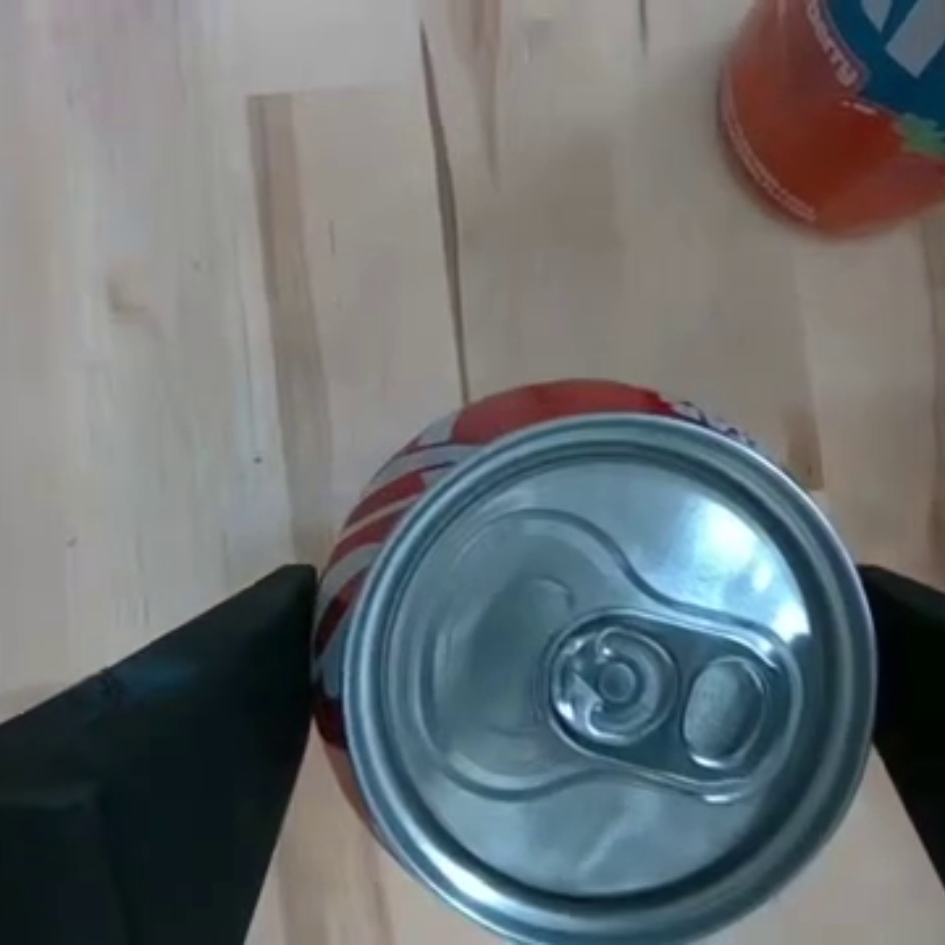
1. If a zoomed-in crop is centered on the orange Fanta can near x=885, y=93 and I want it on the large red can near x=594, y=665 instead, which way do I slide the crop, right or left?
left
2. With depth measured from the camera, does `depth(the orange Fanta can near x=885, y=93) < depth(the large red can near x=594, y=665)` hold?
no
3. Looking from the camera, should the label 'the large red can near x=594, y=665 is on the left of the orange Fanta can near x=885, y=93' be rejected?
no
